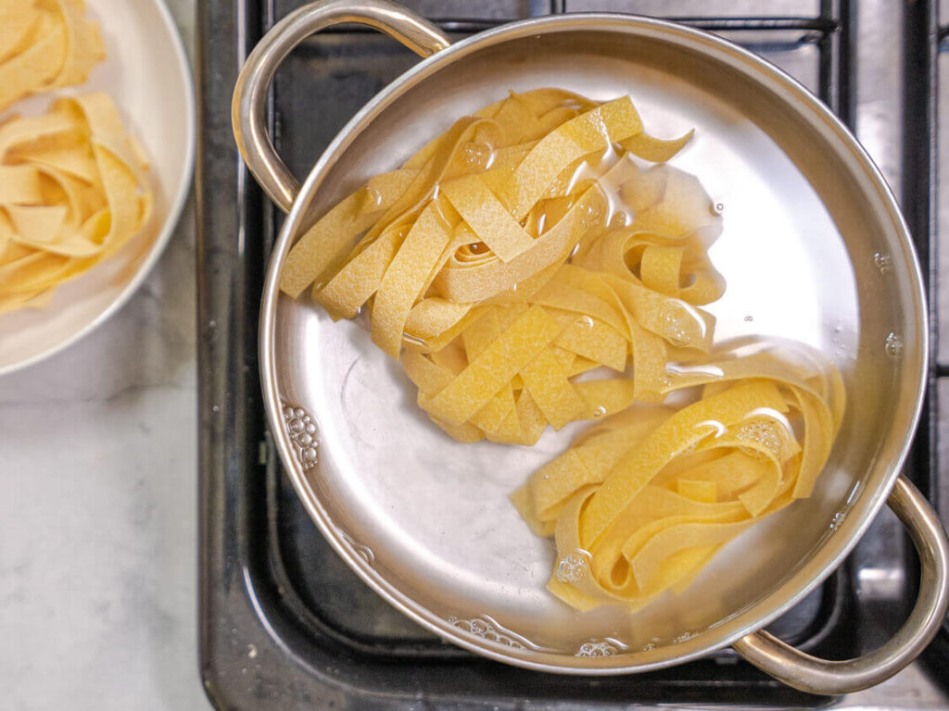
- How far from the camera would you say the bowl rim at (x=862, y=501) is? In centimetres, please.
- Around 39.9 centimetres.
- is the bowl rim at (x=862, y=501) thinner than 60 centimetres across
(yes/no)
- Yes.
